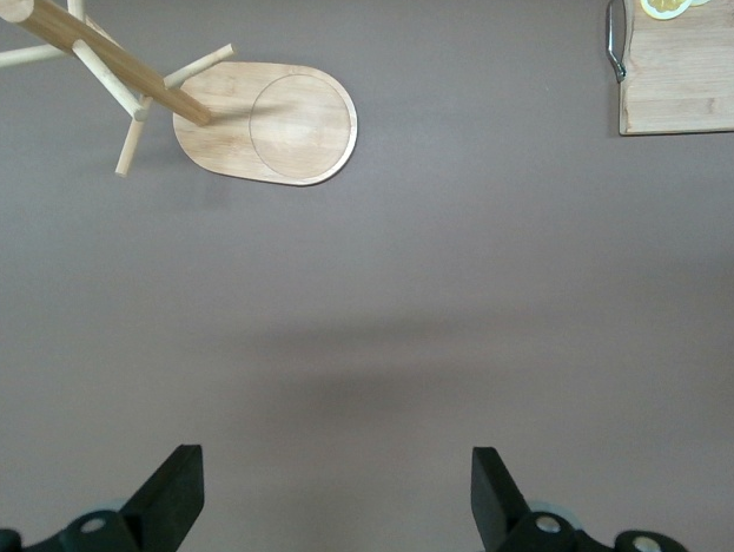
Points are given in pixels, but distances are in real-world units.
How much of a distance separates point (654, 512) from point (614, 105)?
530 millimetres

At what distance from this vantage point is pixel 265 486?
1.984 feet

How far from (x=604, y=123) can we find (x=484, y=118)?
0.14 m

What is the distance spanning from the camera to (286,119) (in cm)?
54.2

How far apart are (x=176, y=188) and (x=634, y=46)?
56.2 cm

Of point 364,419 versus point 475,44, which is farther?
point 364,419

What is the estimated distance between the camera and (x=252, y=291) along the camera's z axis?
0.57 m

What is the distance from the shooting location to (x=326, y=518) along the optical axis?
60.9cm

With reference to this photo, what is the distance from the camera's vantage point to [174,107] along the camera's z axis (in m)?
0.46

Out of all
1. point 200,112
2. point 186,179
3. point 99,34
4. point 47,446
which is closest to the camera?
point 99,34

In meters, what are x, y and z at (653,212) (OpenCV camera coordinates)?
(0.351, -0.077, 0.556)

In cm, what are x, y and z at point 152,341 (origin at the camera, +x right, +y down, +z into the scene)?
(-27.6, 8.4, 58.4)

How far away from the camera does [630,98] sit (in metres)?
0.53

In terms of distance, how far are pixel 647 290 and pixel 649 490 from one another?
26.9cm

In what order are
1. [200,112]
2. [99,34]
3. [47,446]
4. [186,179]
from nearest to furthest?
[99,34] < [200,112] < [186,179] < [47,446]

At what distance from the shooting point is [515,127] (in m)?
0.55

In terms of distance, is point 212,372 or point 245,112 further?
point 212,372

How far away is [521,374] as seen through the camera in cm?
58.2

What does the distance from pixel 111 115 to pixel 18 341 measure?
0.32m

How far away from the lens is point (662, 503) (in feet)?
1.97

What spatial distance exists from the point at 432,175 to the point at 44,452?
62.6cm

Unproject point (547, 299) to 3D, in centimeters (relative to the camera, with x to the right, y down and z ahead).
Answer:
(22.6, 2.9, 57.0)

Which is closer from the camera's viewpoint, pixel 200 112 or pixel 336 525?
pixel 200 112
